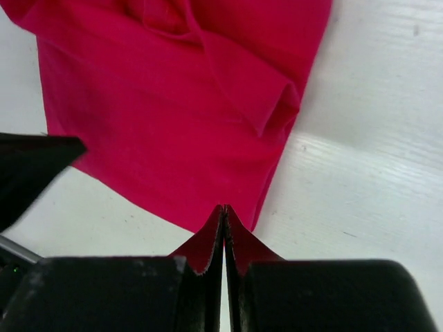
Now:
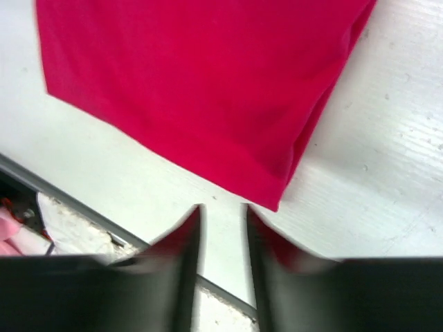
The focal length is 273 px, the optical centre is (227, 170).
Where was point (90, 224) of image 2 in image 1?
hidden
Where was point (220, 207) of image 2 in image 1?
hidden
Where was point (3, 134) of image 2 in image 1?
[36, 239]
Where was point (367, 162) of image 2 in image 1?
hidden
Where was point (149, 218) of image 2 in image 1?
hidden
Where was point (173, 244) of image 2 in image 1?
on the gripper
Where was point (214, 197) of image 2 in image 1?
hidden
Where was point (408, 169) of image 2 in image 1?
hidden
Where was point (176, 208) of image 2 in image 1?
hidden
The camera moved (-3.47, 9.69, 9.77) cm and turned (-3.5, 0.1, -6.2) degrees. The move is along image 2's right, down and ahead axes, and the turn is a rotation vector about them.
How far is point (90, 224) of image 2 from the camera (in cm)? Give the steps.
Same point in image 1: hidden, so can't triangulate
Depth by eye: about 34.2 cm
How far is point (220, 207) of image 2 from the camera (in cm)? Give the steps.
Same point in image 1: hidden, so can't triangulate
Depth by eye: about 24.2 cm
